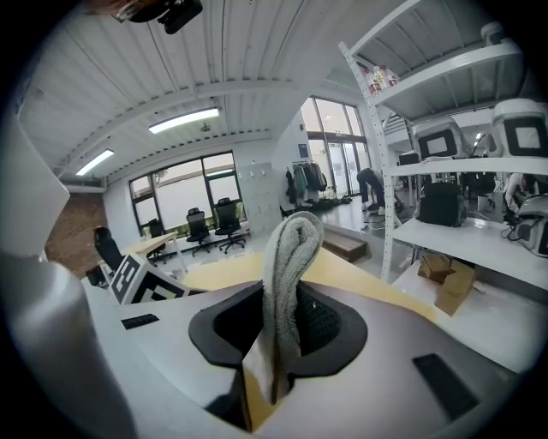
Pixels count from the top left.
point column 317, row 135 or the folded white cloth near column 286, row 282 nearer camera: folded white cloth near column 286, row 282
point column 292, row 127 or point column 357, row 139 nearer camera: point column 292, row 127
point column 267, row 146 distance to camera (m): 3.5
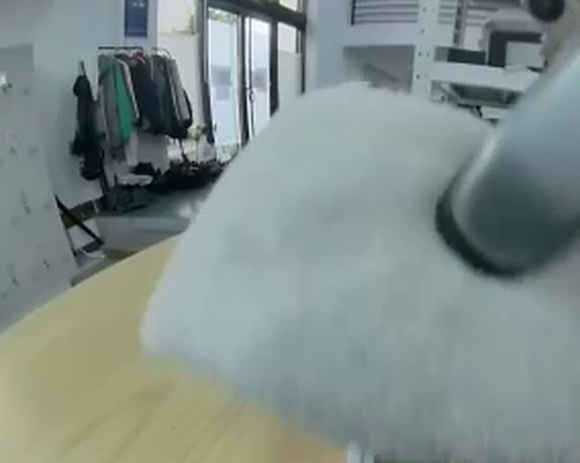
point column 244, row 413 or point column 333, row 62 nearer camera: point column 244, row 413
point column 178, row 225 or point column 178, row 378 nearer camera: point column 178, row 378
